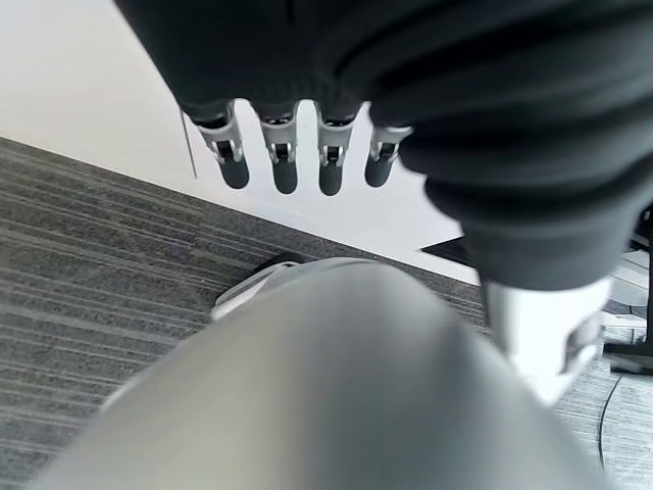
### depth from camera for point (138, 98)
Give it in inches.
Approximately 13.0 in.

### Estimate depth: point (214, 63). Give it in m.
Somewhere near 0.064 m.

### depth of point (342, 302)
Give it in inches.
Roughly 4.5 in.

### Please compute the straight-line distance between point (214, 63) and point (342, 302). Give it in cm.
roughly 7.9 cm

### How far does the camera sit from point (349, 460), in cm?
8.3 cm or so.

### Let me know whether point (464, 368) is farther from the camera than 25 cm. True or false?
False.

